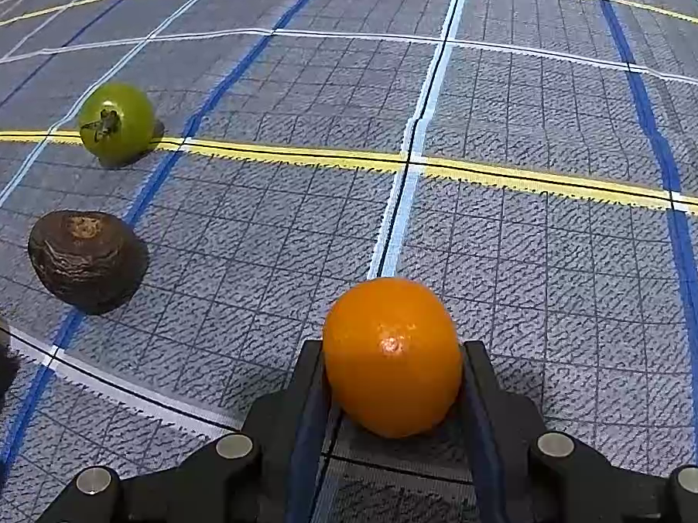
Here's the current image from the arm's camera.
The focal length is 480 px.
is the small orange thinner than 2 cm across
Return JSON.
=> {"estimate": false}
Which sits further from the lens, the blue checked cloth or the small orange? Return JSON.
=> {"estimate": "blue checked cloth"}
Say how far the blue checked cloth located at (x=550, y=111) is from the small orange located at (x=393, y=355). In cm, please. Return JSON.
=> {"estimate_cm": 14.9}
